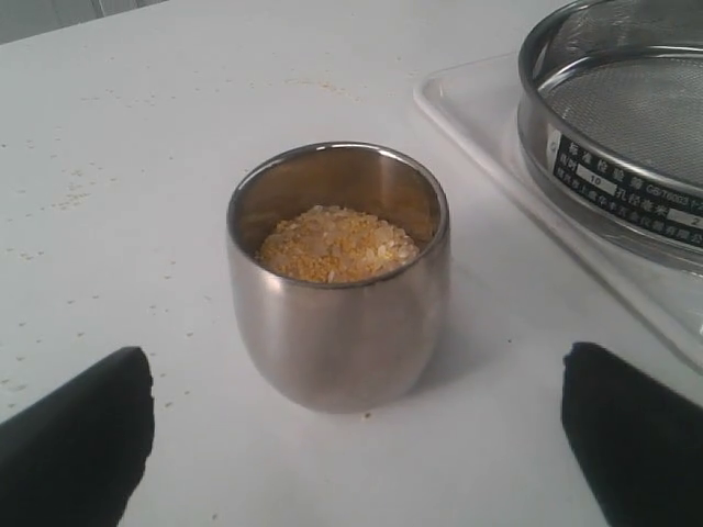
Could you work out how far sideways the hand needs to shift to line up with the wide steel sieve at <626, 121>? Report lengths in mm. right 160
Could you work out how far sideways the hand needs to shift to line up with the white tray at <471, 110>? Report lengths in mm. right 75
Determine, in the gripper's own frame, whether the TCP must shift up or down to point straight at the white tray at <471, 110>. up
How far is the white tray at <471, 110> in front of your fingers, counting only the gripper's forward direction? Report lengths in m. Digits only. 0.246
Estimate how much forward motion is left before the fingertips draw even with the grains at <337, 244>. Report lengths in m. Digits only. 0.076
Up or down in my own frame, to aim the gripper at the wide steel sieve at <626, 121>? up
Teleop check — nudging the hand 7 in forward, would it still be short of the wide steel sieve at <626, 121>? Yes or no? yes
